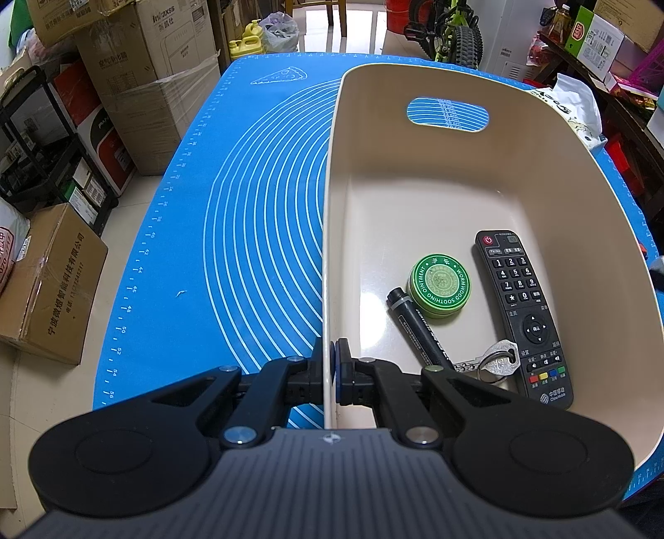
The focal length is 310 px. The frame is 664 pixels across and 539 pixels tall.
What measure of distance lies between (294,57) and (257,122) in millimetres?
207

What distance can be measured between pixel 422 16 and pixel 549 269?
64.34 inches

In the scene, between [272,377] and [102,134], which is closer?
[272,377]

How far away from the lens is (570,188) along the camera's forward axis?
0.195 meters

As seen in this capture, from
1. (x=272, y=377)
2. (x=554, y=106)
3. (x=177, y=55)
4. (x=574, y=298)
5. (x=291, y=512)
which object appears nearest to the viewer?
(x=291, y=512)

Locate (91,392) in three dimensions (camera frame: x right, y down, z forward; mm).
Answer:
(-640, 323, 588)

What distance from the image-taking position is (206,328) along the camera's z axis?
22.4 centimetres

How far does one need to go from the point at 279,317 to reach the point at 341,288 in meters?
0.051

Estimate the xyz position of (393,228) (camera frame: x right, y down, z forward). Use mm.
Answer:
(53, -37, 266)

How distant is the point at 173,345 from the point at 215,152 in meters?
0.221

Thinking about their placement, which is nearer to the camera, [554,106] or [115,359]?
[115,359]

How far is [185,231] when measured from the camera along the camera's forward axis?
0.879 ft

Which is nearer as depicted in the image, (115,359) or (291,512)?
(291,512)

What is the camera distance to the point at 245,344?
0.717 ft

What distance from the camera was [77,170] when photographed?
2.176 feet

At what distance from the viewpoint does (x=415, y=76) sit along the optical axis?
0.699 ft

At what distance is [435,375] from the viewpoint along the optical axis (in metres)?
0.085

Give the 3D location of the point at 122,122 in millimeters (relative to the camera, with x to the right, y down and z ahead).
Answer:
(-652, -461, 715)

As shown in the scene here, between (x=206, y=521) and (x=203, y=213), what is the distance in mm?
282

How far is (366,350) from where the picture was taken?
215 millimetres

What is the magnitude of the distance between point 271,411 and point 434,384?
0.148 feet

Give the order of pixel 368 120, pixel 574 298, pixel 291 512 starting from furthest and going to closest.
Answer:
pixel 368 120 > pixel 574 298 > pixel 291 512

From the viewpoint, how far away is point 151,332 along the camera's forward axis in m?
0.221
